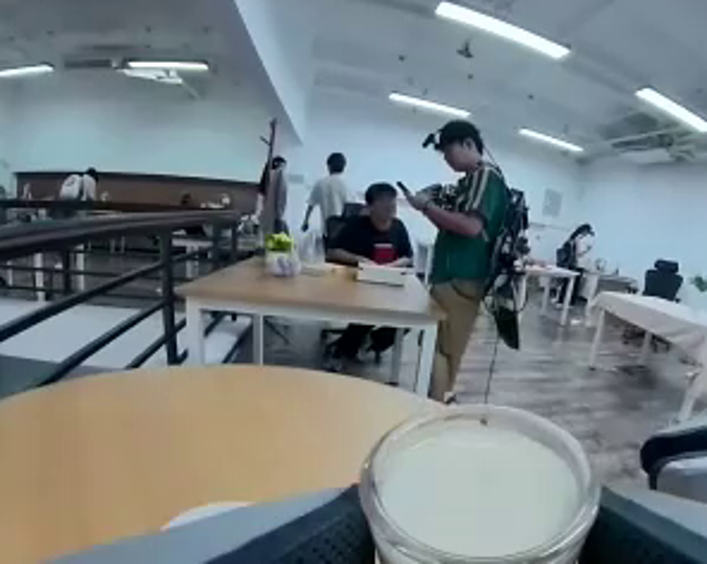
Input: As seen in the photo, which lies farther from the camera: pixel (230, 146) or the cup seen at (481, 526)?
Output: Pixel (230, 146).
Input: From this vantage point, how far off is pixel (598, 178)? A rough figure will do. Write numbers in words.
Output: Five hundred sixty-six centimetres.
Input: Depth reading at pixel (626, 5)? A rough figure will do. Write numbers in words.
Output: Two hundred thirty-eight centimetres.
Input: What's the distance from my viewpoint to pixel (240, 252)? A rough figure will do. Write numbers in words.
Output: Three hundred twenty centimetres.
